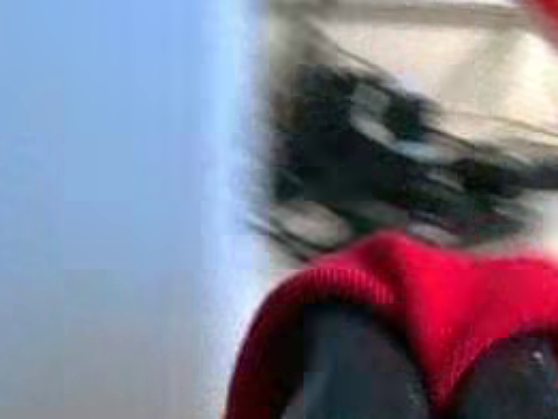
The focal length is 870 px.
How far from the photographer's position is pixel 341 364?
0.075 m

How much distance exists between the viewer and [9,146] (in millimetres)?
205

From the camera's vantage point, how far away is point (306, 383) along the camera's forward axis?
7.5cm

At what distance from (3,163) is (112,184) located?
0.081ft

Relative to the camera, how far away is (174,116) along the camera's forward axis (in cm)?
20.8

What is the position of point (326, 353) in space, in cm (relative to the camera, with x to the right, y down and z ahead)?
(0.4, 1.3, 7.8)

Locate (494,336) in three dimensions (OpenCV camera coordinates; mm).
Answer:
(21, 12, 82)

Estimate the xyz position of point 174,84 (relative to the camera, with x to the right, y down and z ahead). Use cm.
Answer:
(-2.4, -2.9, 20.6)

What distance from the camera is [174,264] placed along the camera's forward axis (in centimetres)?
21.9

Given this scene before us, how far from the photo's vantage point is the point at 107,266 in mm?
217

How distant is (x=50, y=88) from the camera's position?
0.202 m

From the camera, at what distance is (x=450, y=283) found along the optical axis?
0.287ft

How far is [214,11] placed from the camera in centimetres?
20.5
